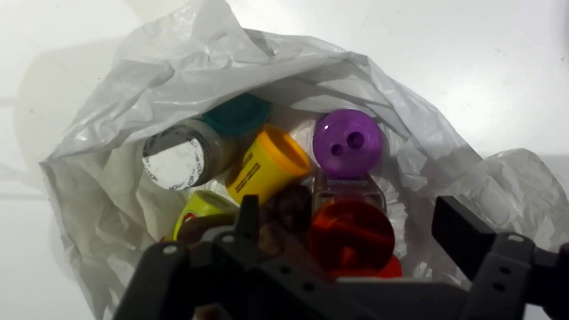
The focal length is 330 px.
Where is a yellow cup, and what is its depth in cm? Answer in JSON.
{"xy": [275, 161], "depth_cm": 22.6}
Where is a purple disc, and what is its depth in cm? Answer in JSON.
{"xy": [346, 140], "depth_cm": 20.9}
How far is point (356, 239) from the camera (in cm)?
17.7
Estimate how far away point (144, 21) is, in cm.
26.8
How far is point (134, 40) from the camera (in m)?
0.20
